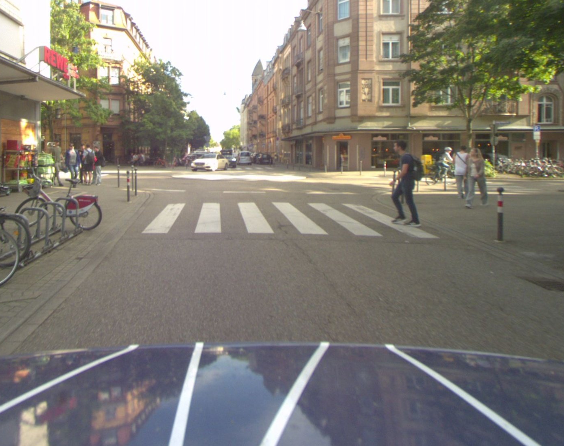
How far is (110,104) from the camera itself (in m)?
36.5

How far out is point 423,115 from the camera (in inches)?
1191

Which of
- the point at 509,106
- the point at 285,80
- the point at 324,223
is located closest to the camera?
the point at 324,223

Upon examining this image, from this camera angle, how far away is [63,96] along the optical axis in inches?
447

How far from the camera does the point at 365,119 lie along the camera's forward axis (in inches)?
1172

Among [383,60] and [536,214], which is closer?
[536,214]

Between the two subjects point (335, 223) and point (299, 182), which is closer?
point (335, 223)

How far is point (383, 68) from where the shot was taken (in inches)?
1150

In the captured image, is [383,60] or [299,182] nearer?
[299,182]

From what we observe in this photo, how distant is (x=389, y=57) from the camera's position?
29.4m

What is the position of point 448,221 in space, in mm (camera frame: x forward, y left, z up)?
(9733, -3669, 130)

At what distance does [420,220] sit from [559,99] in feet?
101

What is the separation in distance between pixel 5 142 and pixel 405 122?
27.5 m

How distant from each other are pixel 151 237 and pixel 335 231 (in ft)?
12.1

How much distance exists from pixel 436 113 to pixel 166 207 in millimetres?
26098

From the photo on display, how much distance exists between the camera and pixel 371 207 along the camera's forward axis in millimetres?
11468

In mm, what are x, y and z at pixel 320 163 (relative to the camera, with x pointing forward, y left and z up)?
(35462, -3293, 5572)

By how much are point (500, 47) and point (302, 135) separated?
21.6 m

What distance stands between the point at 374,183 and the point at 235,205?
10.0m

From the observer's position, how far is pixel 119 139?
3879 centimetres

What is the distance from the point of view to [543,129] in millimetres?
29677

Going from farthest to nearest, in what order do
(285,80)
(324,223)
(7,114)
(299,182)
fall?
(285,80)
(299,182)
(7,114)
(324,223)

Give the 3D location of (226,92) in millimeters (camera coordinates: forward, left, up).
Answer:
(43672, 6897, 16000)
